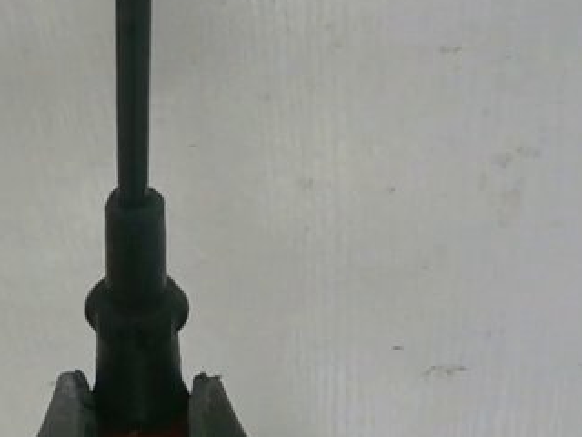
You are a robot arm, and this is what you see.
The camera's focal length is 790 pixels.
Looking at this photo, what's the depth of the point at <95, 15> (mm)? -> Approximately 246 millimetres.
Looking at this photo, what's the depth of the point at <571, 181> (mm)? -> Approximately 301 millimetres.
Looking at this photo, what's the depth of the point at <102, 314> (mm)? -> Approximately 126 millimetres.
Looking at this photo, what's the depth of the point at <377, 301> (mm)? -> Approximately 311 millimetres.
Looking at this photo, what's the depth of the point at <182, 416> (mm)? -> Approximately 128 millimetres.
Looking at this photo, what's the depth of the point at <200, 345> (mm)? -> Approximately 307 millimetres.
